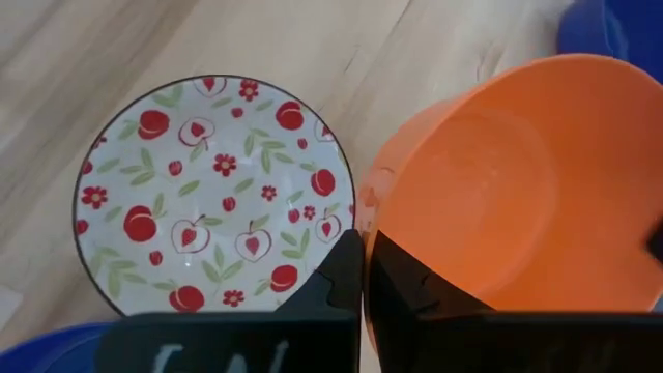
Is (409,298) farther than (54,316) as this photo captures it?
No

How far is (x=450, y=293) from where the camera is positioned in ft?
0.21

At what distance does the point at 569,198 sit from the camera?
144 mm

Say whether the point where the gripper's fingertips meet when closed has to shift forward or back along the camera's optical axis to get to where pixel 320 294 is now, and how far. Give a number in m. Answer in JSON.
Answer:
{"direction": "back", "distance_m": 0.045}

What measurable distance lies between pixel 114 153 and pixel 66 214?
0.06 meters

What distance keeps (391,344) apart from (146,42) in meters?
0.20

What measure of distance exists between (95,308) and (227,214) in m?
0.08

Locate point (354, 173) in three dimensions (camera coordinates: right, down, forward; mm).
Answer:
(14, -11, 230)

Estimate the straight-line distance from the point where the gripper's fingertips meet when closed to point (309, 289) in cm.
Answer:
4.5

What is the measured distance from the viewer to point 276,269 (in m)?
0.18

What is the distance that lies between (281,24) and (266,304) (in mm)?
171

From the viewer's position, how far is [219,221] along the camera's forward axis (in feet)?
0.63

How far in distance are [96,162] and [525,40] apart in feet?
1.08

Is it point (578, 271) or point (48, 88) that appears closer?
point (578, 271)

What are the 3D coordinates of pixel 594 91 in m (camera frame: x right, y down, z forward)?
(0.089, -0.034, 0.114)

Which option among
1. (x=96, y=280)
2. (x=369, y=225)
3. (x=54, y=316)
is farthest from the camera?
(x=54, y=316)

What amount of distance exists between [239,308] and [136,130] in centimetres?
9.5

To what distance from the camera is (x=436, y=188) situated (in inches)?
5.45

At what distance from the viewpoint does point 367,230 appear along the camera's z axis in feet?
0.31

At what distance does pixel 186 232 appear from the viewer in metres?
0.18

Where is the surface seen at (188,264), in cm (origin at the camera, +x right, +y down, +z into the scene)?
(-7.7, 3.9, 17.6)

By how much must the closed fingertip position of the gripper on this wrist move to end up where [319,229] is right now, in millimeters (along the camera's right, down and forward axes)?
(-18, 3, 74)

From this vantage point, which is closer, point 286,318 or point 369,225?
point 286,318

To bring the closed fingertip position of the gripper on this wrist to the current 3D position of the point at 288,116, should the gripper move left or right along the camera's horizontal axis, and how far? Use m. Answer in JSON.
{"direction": "left", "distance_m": 0.033}

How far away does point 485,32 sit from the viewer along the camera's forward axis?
275 mm

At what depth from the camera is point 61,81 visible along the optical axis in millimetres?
173

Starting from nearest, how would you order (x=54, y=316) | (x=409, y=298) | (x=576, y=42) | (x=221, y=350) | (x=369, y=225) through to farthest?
(x=221, y=350)
(x=409, y=298)
(x=369, y=225)
(x=54, y=316)
(x=576, y=42)
